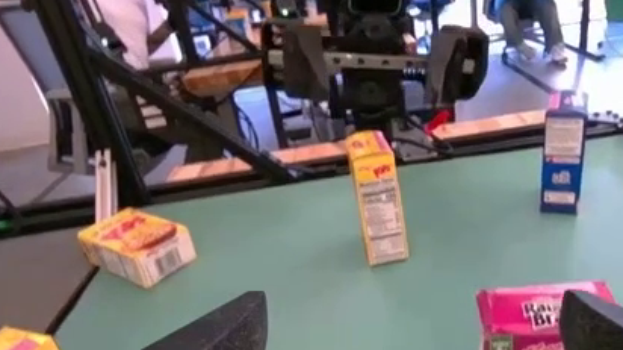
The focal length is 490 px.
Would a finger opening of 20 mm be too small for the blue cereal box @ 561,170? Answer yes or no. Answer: Yes
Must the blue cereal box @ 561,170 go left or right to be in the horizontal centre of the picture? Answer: Left
